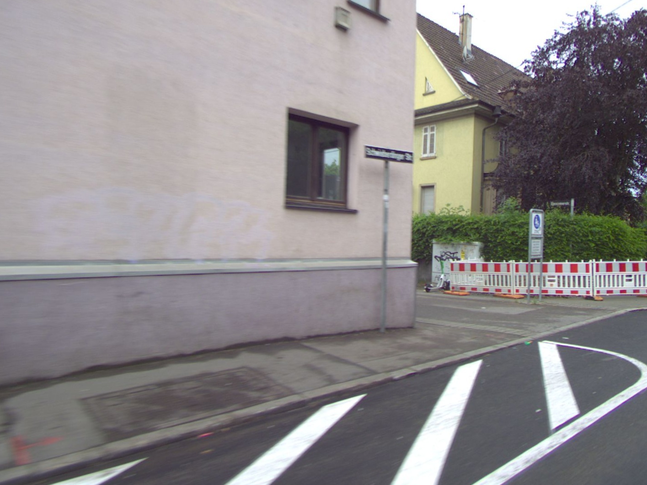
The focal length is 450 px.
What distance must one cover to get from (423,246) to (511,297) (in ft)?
18.4

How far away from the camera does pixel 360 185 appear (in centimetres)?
739

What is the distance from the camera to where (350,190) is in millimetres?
7475

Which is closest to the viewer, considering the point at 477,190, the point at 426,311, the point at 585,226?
the point at 426,311

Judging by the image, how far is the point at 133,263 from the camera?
204 inches

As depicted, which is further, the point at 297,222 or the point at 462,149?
the point at 462,149

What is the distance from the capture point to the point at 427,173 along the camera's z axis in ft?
77.8

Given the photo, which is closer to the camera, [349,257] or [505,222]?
[349,257]

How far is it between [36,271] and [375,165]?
496 cm

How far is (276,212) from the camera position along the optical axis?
6.40 m

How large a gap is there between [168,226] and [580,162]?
1515 centimetres

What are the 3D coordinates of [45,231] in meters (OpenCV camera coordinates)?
(-2.78, -0.11, 4.68)

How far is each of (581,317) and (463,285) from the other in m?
5.48

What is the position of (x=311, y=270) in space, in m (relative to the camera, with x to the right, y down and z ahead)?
(-0.17, 0.39, 6.61)

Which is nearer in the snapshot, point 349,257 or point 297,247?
point 297,247

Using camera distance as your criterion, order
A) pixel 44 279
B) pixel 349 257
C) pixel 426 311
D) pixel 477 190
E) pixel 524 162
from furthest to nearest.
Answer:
pixel 477 190
pixel 524 162
pixel 426 311
pixel 349 257
pixel 44 279

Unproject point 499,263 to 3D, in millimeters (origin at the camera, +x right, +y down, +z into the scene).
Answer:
(5388, 611, 13666)

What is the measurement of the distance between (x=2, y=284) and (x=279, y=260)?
3119mm

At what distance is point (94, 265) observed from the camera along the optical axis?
491 centimetres

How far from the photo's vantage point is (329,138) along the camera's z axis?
31.8 feet

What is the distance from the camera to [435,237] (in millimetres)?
17423

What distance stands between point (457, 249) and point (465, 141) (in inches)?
296

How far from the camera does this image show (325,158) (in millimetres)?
10003
